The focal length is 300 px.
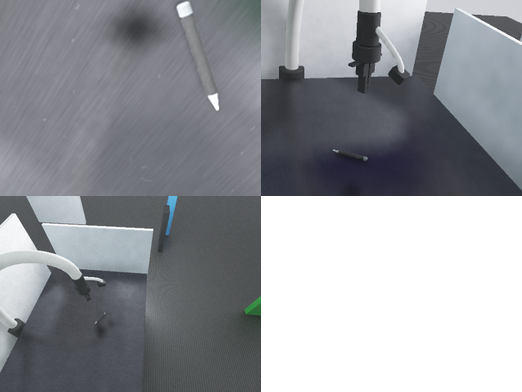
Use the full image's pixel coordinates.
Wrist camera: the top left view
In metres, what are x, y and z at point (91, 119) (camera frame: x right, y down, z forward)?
(-0.034, 0.019, 0.265)

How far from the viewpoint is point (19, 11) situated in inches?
9.03

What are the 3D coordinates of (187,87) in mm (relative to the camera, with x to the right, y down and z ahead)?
(48, -9, 252)

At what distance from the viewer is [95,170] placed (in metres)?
0.29

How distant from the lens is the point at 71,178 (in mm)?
291

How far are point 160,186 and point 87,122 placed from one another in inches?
3.81

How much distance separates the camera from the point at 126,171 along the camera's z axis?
0.939 ft

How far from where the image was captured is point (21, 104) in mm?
260

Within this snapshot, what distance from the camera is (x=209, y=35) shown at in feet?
0.77

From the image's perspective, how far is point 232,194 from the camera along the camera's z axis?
295 millimetres

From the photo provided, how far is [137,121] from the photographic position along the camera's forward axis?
10.43 inches

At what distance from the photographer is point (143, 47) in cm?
23.9

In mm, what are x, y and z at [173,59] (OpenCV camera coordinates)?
(34, -31, 243)

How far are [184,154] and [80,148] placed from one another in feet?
0.32
